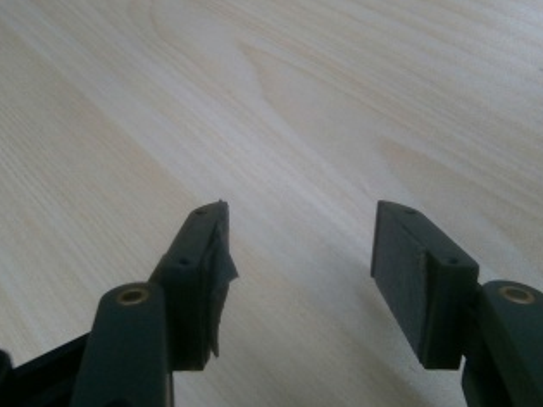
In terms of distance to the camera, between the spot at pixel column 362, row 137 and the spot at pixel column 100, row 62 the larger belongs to the spot at pixel column 100, row 62.
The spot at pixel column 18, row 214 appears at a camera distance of 16.4 cm.
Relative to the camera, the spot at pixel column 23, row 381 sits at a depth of 5.6 cm.
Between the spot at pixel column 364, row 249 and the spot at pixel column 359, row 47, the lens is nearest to the spot at pixel column 364, row 249.
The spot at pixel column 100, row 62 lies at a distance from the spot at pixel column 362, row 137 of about 13.9 cm.
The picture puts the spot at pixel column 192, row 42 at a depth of 18.5 cm.
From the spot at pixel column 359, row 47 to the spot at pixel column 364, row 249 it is 9.1 cm.
